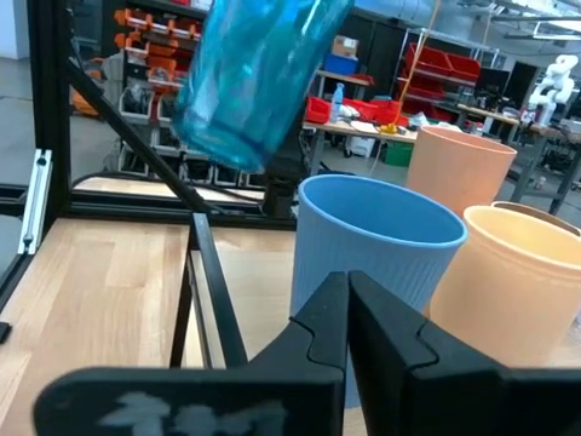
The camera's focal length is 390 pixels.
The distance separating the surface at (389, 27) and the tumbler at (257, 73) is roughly 5.15 m.
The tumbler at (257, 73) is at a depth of 0.23 m.
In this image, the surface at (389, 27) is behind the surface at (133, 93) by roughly 2.61 m.
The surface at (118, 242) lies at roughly 0.58 m from the camera.
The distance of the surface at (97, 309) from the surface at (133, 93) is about 1.91 m.
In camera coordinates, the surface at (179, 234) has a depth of 0.64 m.
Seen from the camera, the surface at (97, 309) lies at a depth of 0.45 m.
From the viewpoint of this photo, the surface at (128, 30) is 2.08 m away.
